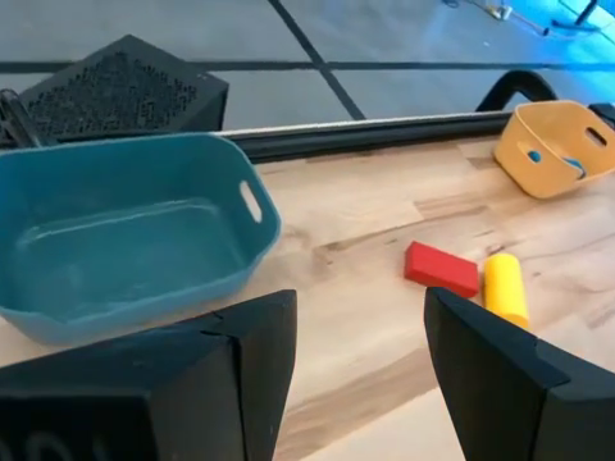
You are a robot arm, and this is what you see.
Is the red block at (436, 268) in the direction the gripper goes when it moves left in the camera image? No.
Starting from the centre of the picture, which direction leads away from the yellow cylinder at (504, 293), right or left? Left.
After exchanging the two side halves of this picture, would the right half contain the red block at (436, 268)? No.
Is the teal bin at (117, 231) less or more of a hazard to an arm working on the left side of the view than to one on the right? More.
